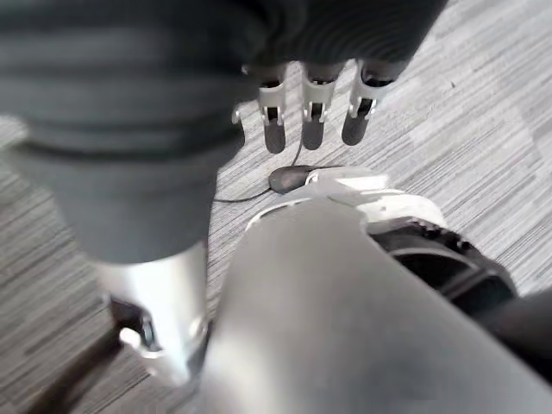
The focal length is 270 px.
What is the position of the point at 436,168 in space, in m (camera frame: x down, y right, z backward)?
(-0.133, 0.434, -0.680)

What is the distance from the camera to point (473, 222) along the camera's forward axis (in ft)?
2.395

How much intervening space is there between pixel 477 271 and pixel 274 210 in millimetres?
104

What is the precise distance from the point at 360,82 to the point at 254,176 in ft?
1.483

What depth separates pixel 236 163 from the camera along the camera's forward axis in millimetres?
569

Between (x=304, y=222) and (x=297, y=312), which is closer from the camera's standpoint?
(x=297, y=312)

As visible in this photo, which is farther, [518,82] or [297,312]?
[518,82]

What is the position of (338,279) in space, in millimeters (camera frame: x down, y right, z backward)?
(14, 19, -68)

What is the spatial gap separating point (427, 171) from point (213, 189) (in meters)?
0.752

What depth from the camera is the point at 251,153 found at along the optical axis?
22.35 inches

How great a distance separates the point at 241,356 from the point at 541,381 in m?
0.054

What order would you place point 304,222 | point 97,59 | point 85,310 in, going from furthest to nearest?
1. point 85,310
2. point 304,222
3. point 97,59

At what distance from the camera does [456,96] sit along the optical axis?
657mm

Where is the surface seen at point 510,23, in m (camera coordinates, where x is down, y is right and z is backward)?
(-0.492, 0.613, -0.655)

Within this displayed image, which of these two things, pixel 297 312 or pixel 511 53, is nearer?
pixel 297 312

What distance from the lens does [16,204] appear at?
1.620 ft

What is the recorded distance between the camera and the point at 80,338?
562mm

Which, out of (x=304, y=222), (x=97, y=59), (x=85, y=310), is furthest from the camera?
(x=85, y=310)

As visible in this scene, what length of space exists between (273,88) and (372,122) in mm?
573

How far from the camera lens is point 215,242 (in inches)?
23.26

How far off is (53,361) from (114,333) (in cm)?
67.2

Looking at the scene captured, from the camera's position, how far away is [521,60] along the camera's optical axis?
677 millimetres

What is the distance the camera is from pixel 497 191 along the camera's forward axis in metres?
0.728
